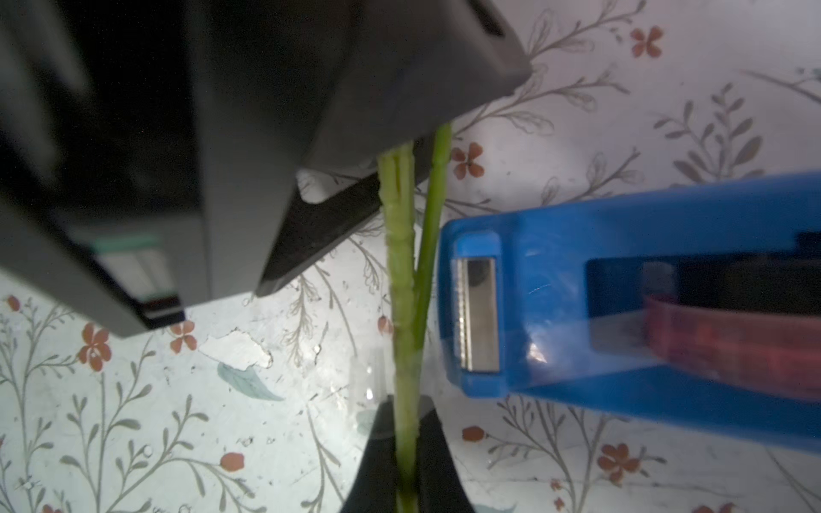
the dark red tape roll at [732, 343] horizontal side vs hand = Right.
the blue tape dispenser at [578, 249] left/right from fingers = Right 45 mm.
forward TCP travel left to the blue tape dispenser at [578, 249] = 6 mm.
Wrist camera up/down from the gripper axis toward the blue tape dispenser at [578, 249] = Up.
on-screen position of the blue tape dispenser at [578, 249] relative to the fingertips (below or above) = Above.
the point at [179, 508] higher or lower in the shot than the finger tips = Lower.
